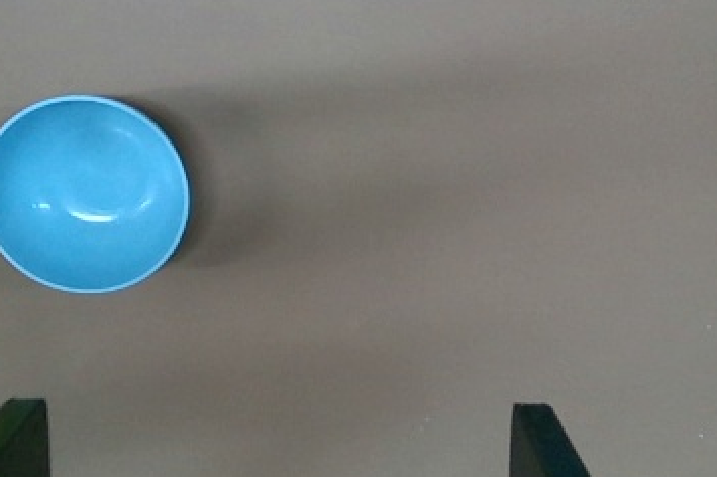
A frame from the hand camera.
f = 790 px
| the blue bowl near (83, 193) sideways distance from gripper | left by 6.5 inches |
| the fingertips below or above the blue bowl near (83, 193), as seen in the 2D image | below |
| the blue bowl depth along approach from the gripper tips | 14.9 inches |
